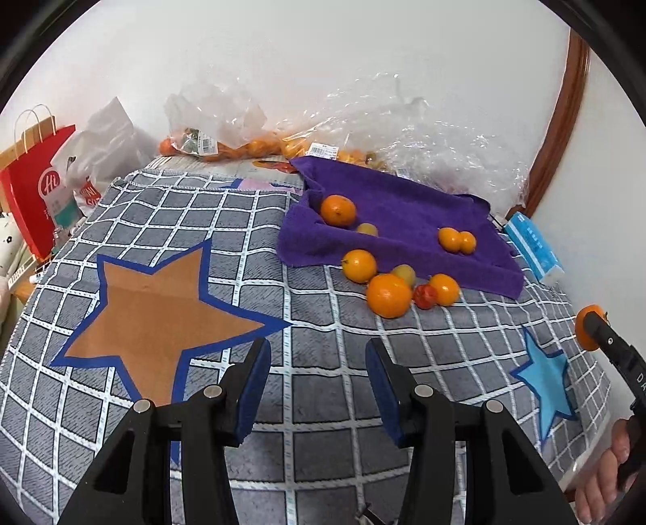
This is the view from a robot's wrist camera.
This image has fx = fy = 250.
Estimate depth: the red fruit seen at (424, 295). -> ~22 cm
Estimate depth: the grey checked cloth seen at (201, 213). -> ~26 cm
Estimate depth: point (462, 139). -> ~34 cm
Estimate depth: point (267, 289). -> ~20 cm
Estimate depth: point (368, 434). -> ~14 cm
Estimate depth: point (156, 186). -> ~27 cm
